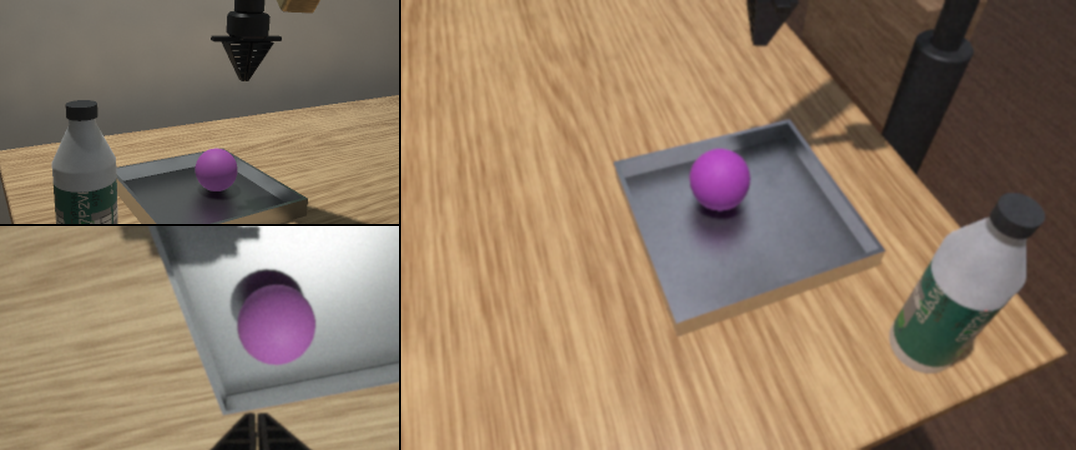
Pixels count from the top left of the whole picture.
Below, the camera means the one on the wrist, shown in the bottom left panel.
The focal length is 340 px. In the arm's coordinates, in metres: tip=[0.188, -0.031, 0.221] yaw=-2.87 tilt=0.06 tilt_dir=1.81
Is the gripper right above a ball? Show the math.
Ball: at (276, 325)
Spot straight below the gripper: (247, 271)
Error right in the image ≈ 0.021 m
Error up in the image ≈ -0.018 m
Image right, in the arm's axes = (cos(yaw), sin(yaw)) = (cos(-2.87), sin(-2.87)) = (-0.963, -0.268)
Image up, in the arm's axes = (-sin(yaw), cos(yaw)) = (0.268, -0.963)
Move = error right × image right + error up × image up = 0.021 × (-0.963, -0.268) + (-0.018) × (0.268, -0.963) = (-0.025, 0.012) m
New position = tip + move = (0.188, -0.031) + (-0.025, 0.012) = (0.163, -0.019) m
Length of the move = √((-0.025)² + 0.012²) = 0.028 m
Lined up (within 0.02 m)? 0.028 ≥ 0.02, so no
